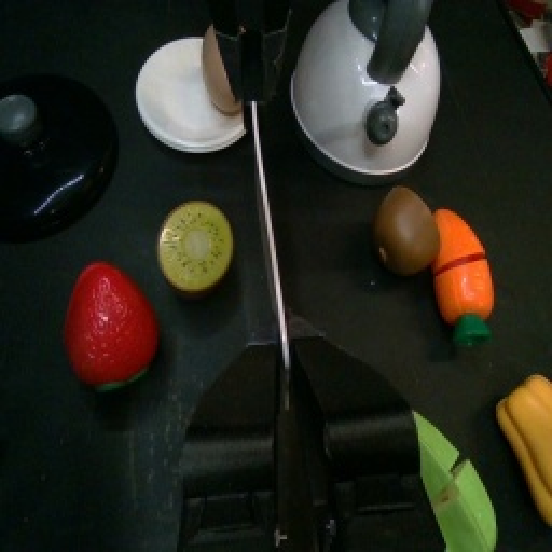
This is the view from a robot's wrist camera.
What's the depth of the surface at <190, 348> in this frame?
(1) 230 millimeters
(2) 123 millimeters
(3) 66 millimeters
(1) 230 millimeters
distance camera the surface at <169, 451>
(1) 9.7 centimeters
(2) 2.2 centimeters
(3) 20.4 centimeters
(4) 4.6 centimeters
(3) 20.4 centimeters
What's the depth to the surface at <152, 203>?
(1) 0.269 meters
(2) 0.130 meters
(1) 0.269 meters
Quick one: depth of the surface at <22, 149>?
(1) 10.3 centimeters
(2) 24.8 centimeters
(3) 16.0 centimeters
(2) 24.8 centimeters
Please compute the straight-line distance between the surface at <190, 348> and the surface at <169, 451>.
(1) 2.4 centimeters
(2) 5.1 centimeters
(2) 5.1 centimeters
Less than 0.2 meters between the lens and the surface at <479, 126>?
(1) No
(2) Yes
(1) No
